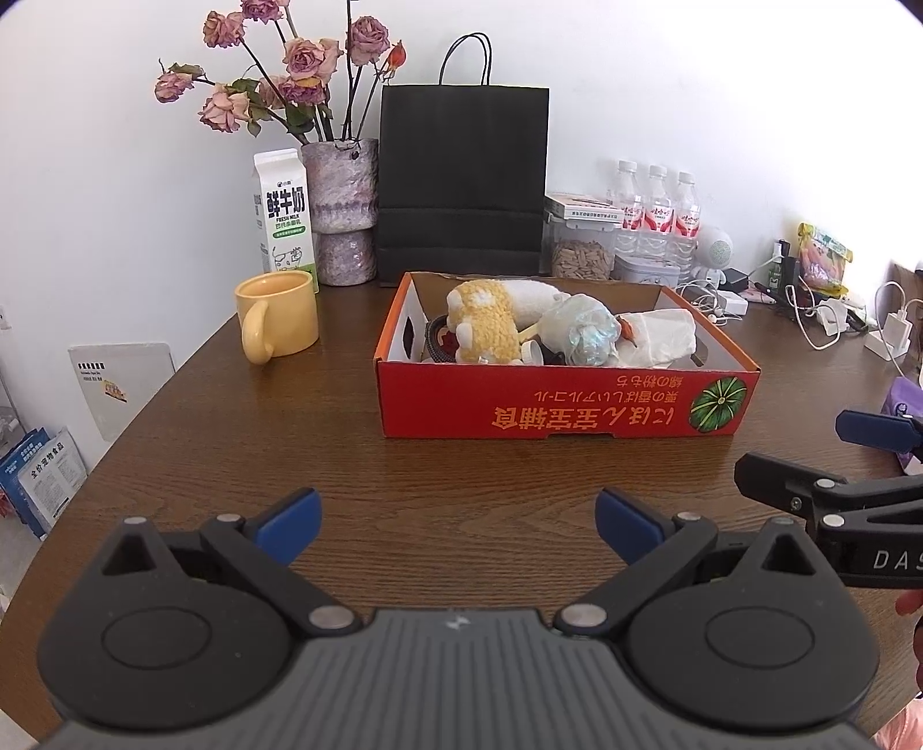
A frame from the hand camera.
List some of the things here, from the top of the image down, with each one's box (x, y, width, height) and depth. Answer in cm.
dried pink rose: [347, 16, 43, 50], 41.3 cm
black paper bag: [377, 33, 172, 250], 58.4 cm
dried pink rose: [283, 38, 44, 48], 40.2 cm
dried pink rose: [316, 38, 28, 48], 41.5 cm
dried pink rose: [155, 70, 38, 33], 41.1 cm
dried pink rose: [257, 74, 30, 35], 52.6 cm
dried pink rose: [279, 77, 47, 28], 44.0 cm
dried pink rose: [198, 84, 52, 48], 42.0 cm
stone flower vase: [302, 139, 76, 147], 57.3 cm
milk carton: [254, 149, 64, 143], 54.4 cm
clear plastic bottle: [612, 160, 32, 95], 66.4 cm
clear plastic bottle: [637, 165, 37, 93], 66.4 cm
clear plastic bottle: [669, 172, 32, 111], 68.3 cm
clear plastic container: [543, 213, 74, 67], 63.6 cm
small white fan: [691, 225, 42, 61], 67.7 cm
yellow mug: [235, 270, 83, 95], 43.4 cm
red cardboard box: [374, 272, 386, 166], 31.7 cm
plush toy: [447, 279, 122, 85], 36.8 cm

